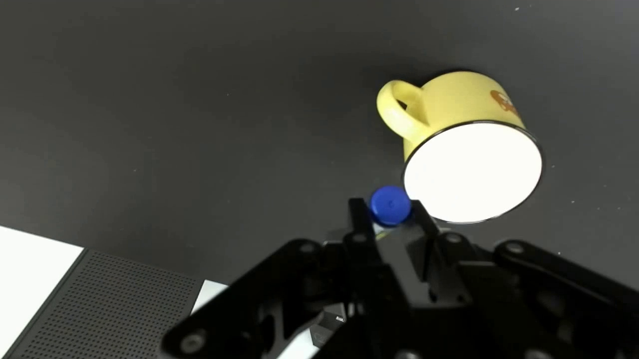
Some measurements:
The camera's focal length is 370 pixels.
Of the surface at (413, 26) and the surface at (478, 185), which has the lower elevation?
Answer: The surface at (413, 26)
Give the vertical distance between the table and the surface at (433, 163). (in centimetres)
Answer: 9 cm
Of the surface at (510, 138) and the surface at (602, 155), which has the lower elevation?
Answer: The surface at (602, 155)
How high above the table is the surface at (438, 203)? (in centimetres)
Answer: 9 cm
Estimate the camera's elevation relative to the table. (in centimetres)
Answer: 30 cm
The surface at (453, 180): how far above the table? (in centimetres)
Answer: 9 cm
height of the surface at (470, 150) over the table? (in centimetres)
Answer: 9 cm
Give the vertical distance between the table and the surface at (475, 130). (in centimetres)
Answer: 9 cm
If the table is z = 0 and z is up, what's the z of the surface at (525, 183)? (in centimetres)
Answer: 9 cm
